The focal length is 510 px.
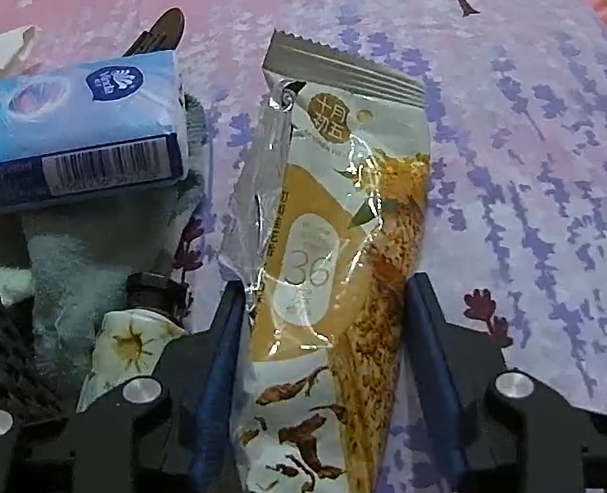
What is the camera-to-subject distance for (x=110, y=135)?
0.13 m

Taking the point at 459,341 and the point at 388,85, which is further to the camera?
the point at 388,85

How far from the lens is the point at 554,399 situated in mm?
73

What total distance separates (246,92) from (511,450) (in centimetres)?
16.0

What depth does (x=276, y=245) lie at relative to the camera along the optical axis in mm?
123

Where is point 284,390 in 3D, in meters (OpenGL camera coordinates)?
(-0.004, -0.031, -0.105)

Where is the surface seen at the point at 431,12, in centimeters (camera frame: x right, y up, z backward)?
(5.4, 9.9, -19.5)

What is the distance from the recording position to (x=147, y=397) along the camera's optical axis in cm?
7.8

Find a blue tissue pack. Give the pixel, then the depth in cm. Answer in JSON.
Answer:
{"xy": [70, 135], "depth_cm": 12.6}

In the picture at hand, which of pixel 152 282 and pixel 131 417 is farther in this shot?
pixel 152 282

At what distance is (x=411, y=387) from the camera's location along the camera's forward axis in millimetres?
121

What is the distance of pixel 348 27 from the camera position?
19.9 cm

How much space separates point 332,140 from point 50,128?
8.1 centimetres

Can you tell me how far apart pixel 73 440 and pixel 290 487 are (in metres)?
0.04

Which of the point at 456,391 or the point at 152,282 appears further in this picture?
the point at 152,282

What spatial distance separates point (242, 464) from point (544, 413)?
0.189 ft

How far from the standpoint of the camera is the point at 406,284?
0.12 m

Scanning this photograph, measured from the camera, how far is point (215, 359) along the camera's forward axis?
9.3 centimetres
